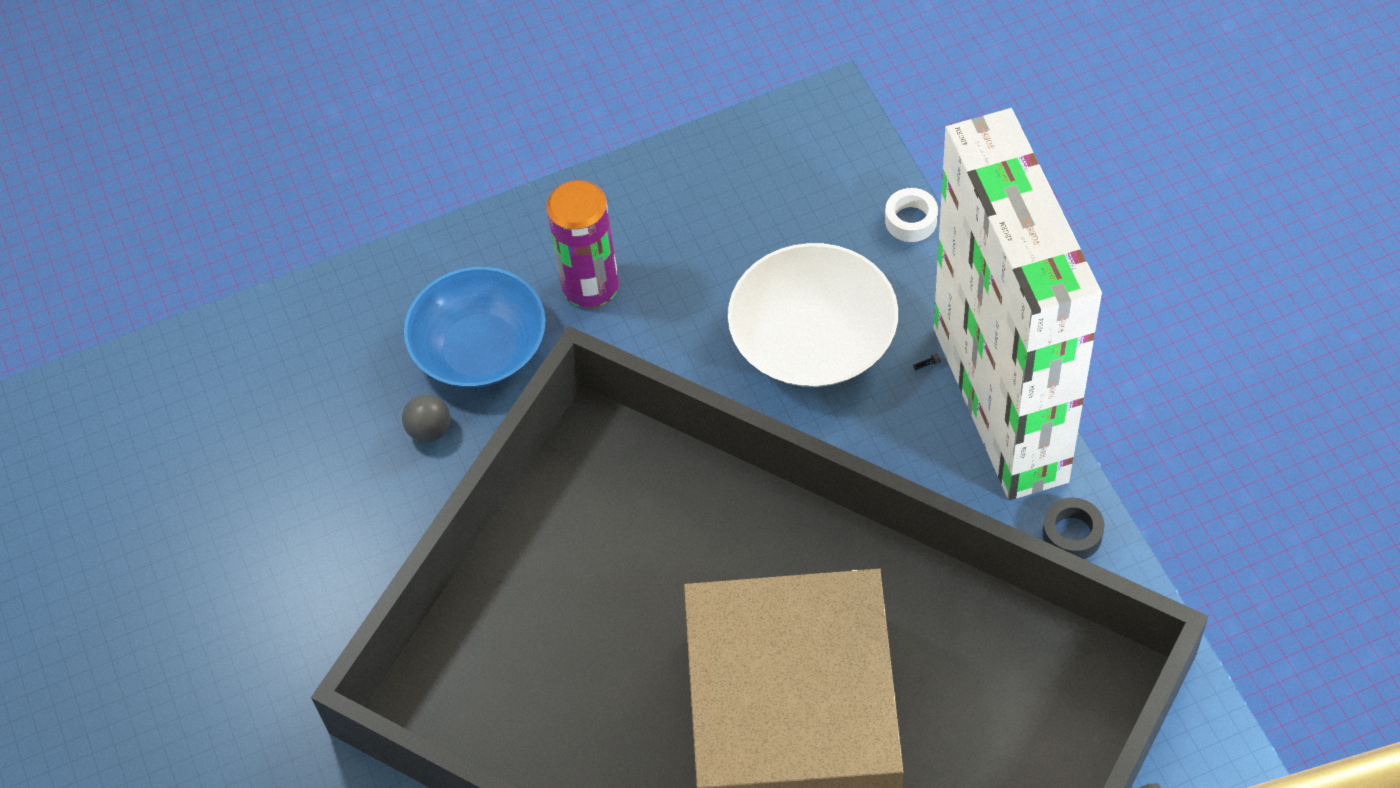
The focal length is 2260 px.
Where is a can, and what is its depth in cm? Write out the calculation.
Pixel: (583, 243)
Opposite edges: (554, 249), (611, 239)
Size in the image = sqrt((611 - 554)^2 + (249 - 239)^2) = 58 px
Actual size: about 5.1 cm
Distance from the camera = focal length * actual size / size in the image = 2260 * 5.1 / 58 = 198.7 cm
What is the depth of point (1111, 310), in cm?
307.7
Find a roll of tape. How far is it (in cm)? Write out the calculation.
Pixel: (1078, 512)
Opposite edges: (1046, 512), (1102, 537)
Size in the image = sqrt((1102 - 1046)^2 + (537 - 512)^2) = 61 px
Actual size: about 5.2 cm
Distance from the camera = focal length * actual size / size in the image = 2260 * 5.2 / 61 = 192.7 cm
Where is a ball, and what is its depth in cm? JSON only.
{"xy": [426, 418], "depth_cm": 198.2}
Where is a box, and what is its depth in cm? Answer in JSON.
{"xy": [1013, 303], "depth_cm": 174.5}
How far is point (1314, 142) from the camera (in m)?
3.205
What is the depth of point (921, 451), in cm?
198.2
